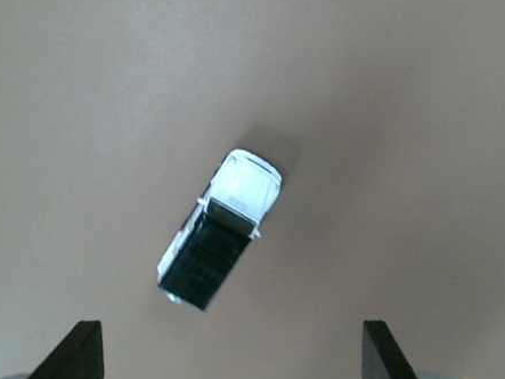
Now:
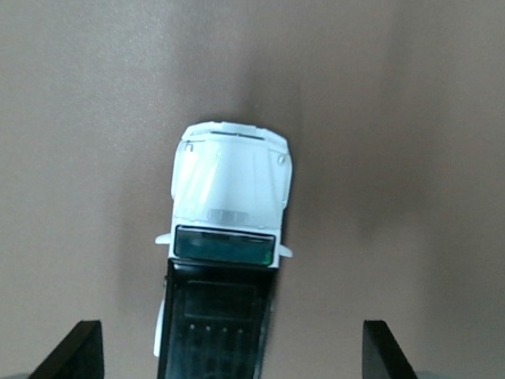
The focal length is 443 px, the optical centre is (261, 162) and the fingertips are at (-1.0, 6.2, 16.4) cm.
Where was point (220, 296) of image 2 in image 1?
[219, 239]
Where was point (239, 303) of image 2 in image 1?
[227, 247]
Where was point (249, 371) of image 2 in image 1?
[215, 283]
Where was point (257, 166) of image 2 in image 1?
[262, 185]
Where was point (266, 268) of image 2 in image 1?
[246, 236]
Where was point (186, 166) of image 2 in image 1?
[227, 170]
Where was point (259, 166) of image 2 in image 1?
[263, 186]
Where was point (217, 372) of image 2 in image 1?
[199, 276]
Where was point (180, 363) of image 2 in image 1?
[184, 264]
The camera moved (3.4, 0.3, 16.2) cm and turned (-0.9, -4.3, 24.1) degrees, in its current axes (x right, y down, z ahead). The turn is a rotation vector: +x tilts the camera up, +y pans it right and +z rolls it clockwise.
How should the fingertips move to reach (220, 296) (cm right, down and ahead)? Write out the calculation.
Match in image 1: (219, 239)
Lens distortion: small
Corrected for the turn = (219, 239) rotated by (0.9, 4.3, -24.1) degrees = (285, 235)
Shift in x = 285 - 220 = 65 px
Pixels from centre = 285 - 261 = 24 px
Depth = (focal length * move right - pixels from centre * move ahead) / shift = (443 * 3.4 - 24 * 16.2) / 65 = (1506.2 - 388.8) / 65 = 1117.4 / 65 = 17.2 cm
Right of the camera = (x - centre x) * depth / focal length = (220 - 261) * 17.2 / 443 = -1.6 cm
Down from the camera = (y - centre y) * depth / focal length = (296 - 162) * 17.2 / 443 = 5.2 cm
Offset = (right, down, depth) - fingertips = (-1.6, 5.2, 17.2) - (-1.0, 6.2, 16.4) = (-0.6, -1.0, 0.8) cm
Between the fingers? maybe
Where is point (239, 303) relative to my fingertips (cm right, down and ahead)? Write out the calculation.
Match in image 1: (227, 247)
Lens distortion: small
Corrected for the turn = (227, 247) rotated by (0.9, 4.3, -24.1) degrees = (295, 240)
Shift in y = 240 - 303 = -63 px
Pixels from centre = 240 - 162 = 78 px
Depth = (focal length * move down - pixels from centre * move ahead) / shift = (443 * 0.3 - 78 * 16.2) / (-63) = (132.9 - 1263.6) / (-63) = -1130.7 / (-63) = 17.9 cm
Right of the camera = (x - centre x) * depth / focal length = (239 - 261) * 17.9 / 443 = -0.9 cm
Down from the camera = (y - centre y) * depth / focal length = (303 - 162) * 17.9 / 443 = 5.7 cm
Offset = (right, down, depth) - fingertips = (-0.9, 5.7, 17.9) - (-1.0, 6.2, 16.4) = (0.1, -0.5, 1.5) cm
Between the fingers? no
